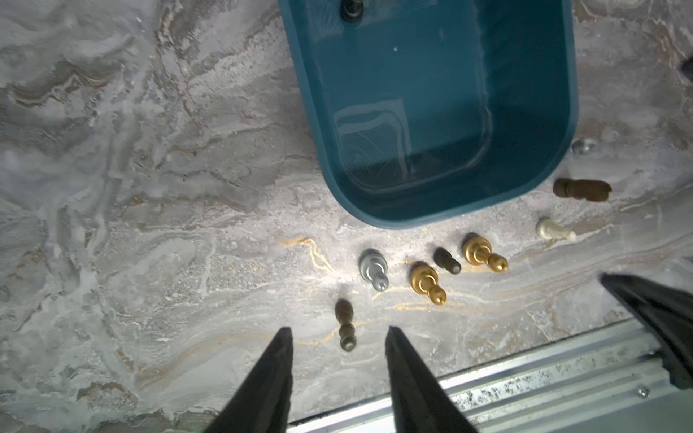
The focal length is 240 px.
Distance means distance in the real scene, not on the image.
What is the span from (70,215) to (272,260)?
170mm

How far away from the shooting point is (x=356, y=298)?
0.743 feet

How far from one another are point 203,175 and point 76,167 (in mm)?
101

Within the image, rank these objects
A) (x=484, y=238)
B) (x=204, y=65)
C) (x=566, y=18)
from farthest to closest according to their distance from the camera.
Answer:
(x=484, y=238)
(x=204, y=65)
(x=566, y=18)

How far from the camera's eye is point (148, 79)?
19.3 cm

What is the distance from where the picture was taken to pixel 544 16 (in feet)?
0.499

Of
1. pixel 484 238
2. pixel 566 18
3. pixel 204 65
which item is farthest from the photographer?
pixel 484 238

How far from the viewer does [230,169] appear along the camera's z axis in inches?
8.08

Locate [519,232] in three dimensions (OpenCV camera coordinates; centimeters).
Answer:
(16.6, 2.4, 22.7)

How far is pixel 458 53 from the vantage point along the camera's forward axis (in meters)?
0.200

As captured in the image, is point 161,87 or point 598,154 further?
point 598,154

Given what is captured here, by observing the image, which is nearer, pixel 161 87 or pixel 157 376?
pixel 161 87

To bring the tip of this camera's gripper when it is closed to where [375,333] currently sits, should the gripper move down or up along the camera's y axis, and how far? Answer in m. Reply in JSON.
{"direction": "down", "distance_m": 0.065}

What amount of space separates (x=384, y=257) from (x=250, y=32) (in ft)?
0.686

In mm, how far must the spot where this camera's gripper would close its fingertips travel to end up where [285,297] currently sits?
140

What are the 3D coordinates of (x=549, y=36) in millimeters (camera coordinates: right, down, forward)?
(131, -99, 152)

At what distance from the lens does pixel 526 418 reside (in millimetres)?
248

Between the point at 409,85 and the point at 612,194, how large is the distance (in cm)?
21.6

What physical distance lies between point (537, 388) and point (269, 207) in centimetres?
31.8

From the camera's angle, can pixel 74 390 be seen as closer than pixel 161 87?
No

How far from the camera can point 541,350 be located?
0.244 metres

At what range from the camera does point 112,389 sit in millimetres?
225

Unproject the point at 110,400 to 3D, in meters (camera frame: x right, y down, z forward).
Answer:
(-0.216, 0.171, 0.226)

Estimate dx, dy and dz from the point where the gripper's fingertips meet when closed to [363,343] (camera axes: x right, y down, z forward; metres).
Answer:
(0.021, 0.074, 0.138)

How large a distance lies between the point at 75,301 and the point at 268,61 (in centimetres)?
25.7

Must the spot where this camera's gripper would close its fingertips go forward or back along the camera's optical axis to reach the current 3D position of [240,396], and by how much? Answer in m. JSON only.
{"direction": "back", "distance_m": 0.032}

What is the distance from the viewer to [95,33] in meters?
0.186
